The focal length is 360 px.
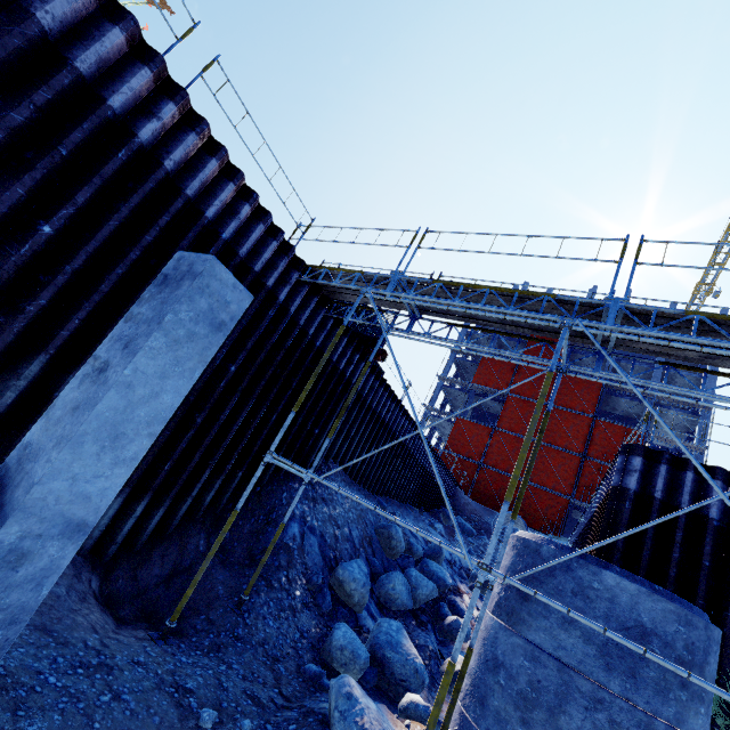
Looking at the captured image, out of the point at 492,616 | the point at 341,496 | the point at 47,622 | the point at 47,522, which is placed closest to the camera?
the point at 47,522

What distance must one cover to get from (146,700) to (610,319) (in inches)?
315

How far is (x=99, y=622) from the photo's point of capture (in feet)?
18.1

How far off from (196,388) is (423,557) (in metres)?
12.0

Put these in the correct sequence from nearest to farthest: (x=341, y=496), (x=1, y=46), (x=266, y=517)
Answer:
1. (x=1, y=46)
2. (x=266, y=517)
3. (x=341, y=496)

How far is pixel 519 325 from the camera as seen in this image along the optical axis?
24.6 ft

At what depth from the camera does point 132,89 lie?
18.2 feet

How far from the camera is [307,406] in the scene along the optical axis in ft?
35.3

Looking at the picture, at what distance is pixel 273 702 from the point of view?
535 cm

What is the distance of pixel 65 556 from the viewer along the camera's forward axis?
2.92 m

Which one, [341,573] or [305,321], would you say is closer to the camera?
[341,573]

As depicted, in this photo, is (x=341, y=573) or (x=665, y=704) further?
(x=341, y=573)

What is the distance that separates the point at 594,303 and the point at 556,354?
1297 millimetres

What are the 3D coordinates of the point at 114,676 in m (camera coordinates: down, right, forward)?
(3.81, -3.05, 4.45)

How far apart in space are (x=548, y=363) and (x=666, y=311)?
6.84 feet

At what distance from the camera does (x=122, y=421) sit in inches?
119

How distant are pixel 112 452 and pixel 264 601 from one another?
605 cm

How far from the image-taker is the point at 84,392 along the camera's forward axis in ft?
9.84

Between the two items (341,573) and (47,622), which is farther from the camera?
(341,573)

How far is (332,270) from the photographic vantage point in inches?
356

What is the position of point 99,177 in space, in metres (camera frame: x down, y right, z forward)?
(-2.81, -3.98, 5.47)

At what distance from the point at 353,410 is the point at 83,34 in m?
10.6

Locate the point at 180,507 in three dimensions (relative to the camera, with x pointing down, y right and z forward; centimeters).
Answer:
(312, -405, 803)
